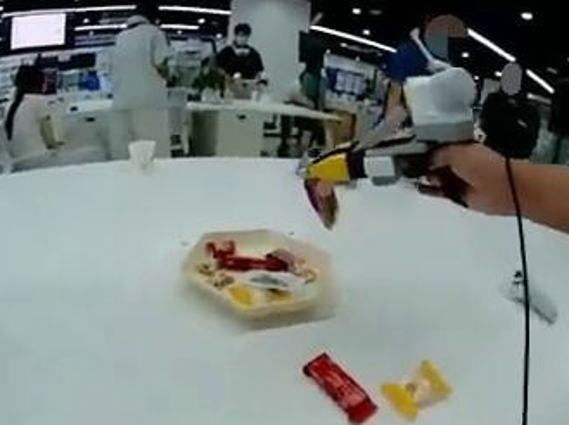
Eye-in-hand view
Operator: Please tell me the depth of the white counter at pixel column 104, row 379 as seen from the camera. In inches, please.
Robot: 11.5 inches
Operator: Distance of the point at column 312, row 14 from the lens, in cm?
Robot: 564.8 centimeters
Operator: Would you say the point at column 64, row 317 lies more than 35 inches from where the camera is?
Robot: no
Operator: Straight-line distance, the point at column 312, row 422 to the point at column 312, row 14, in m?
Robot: 6.483 meters
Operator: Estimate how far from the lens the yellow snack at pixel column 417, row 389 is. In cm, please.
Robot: 32.7 centimeters
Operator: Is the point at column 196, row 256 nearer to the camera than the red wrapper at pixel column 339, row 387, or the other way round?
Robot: the red wrapper at pixel column 339, row 387
